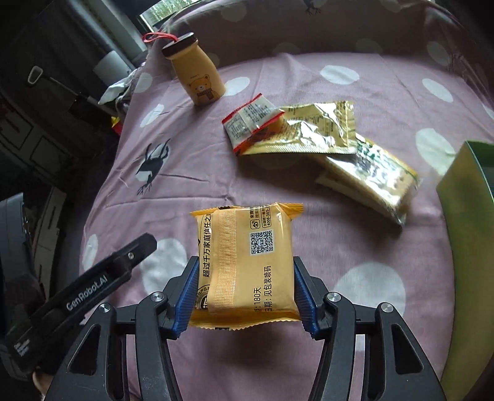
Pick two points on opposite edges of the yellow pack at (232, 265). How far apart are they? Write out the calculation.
Actual size ~ 5.1 cm
Edge pixels: (199, 265), (293, 266)
Size in pixels = sqrt((293 - 199)**2 + (266 - 265)**2) = 94 px
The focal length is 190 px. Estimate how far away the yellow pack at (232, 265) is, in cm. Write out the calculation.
Distance = focal length * actual size / size in pixels = 190 * 5.1 / 94 = 10.3 cm
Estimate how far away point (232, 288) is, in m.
0.09
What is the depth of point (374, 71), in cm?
20.0
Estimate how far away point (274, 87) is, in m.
0.25
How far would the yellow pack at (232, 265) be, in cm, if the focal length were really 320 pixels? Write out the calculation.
Distance = focal length * actual size / size in pixels = 320 * 5.1 / 94 = 17.4 cm
